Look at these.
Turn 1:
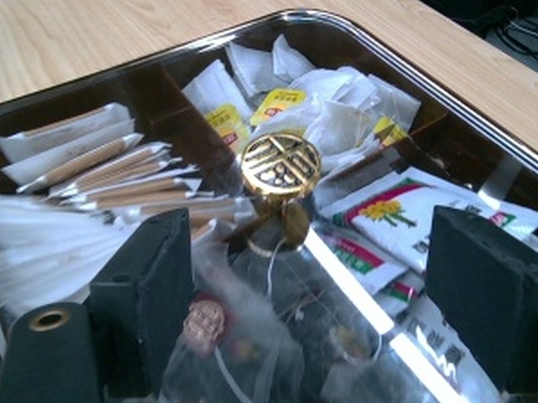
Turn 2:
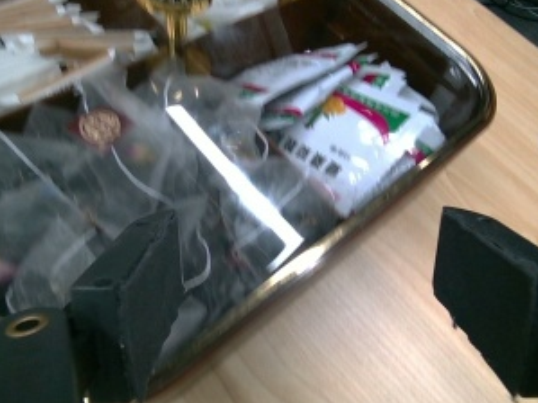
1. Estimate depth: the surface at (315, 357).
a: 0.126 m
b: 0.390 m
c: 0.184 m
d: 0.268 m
c: 0.184 m
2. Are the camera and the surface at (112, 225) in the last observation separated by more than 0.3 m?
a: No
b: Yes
a: No
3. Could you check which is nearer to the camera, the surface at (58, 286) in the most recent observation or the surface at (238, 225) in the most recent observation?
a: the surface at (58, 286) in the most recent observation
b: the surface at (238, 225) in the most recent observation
a: the surface at (58, 286) in the most recent observation
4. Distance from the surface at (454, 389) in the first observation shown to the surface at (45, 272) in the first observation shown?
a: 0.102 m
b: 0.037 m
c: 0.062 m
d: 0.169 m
d: 0.169 m
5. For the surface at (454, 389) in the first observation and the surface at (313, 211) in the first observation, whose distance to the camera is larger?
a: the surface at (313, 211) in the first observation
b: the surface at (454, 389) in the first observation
a: the surface at (313, 211) in the first observation
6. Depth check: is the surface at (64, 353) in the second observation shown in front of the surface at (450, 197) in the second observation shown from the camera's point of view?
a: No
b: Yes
b: Yes
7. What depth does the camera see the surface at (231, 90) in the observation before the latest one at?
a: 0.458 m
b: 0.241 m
b: 0.241 m
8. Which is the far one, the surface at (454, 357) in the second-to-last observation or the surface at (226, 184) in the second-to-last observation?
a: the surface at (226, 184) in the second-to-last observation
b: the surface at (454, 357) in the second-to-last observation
a: the surface at (226, 184) in the second-to-last observation
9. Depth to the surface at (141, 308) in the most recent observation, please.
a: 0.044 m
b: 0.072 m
b: 0.072 m
